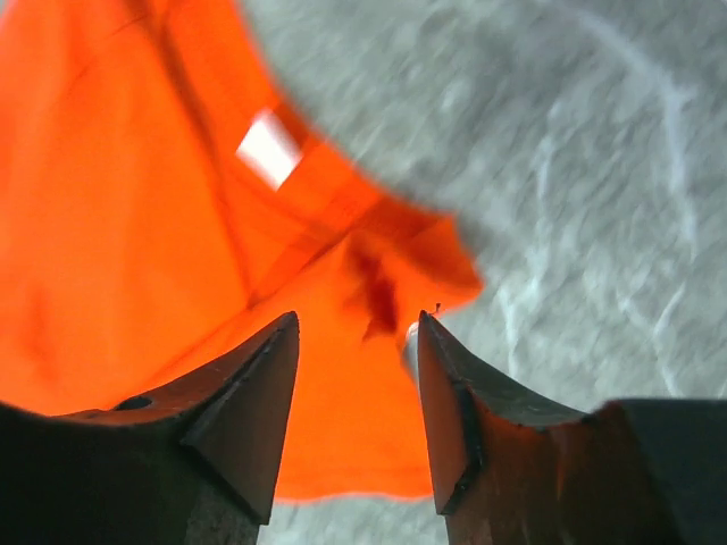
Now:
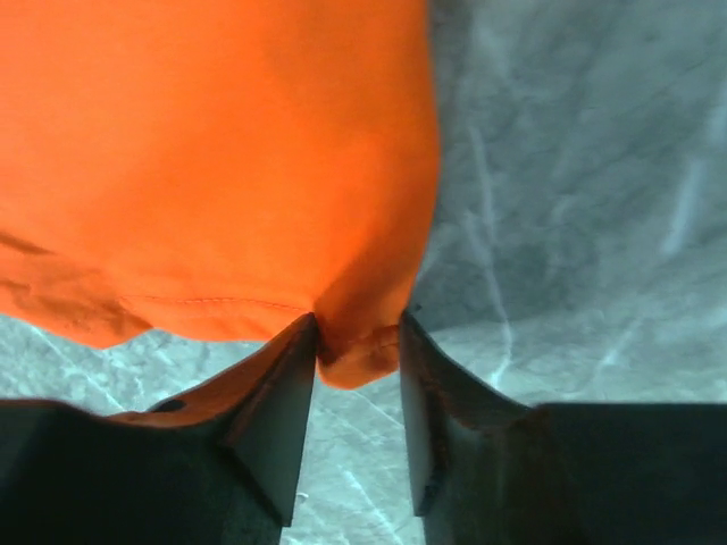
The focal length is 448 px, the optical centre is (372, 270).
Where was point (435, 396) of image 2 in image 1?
on the gripper
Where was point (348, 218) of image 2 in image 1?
[377, 423]
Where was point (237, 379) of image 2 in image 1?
on the gripper
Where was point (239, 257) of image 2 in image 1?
[322, 449]
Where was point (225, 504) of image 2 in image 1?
on the gripper
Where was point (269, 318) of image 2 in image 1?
[338, 480]
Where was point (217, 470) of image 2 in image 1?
on the gripper
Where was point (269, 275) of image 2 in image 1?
[338, 456]
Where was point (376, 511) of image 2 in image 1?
out of view
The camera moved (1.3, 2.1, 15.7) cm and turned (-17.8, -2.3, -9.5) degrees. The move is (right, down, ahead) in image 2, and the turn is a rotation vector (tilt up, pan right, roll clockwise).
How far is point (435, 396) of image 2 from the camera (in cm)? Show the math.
In image 1: it moves with the camera, so can't triangulate
Depth: about 8.1 cm
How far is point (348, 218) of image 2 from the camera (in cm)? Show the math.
In image 1: (377, 423)
Lens distortion: small
Without the rotation = (377, 423) rotated by (17.8, 2.3, 9.5) degrees = (382, 279)
Parallax in y = 279 - 218 = 61 px
Pixels from centre = 279 - 270 = 9 px
Depth = (focal length * move down - pixels from centre * move ahead) / parallax = (448 * 2.1 - 9 * 15.7) / 61 = (940.8 - 141.3) / 61 = 799.5 / 61 = 13.1 cm
